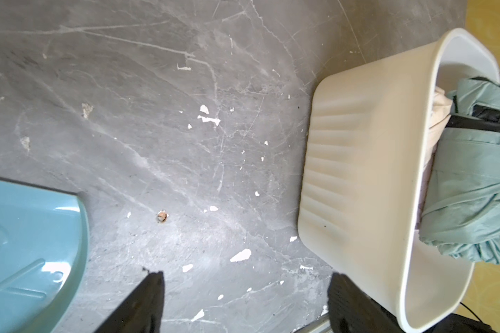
Q1. If the end effector travels 80 mm straight along where it's pointed, does it stop short of the white oblong plastic storage box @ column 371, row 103? (yes/no)
A1. yes

Q2. Horizontal alignment with the white oblong plastic storage box requires moving which way, left or right?
A2. right

Q3. For the tool to point directly at the white oblong plastic storage box, does it move up or down in the camera picture?
A3. up

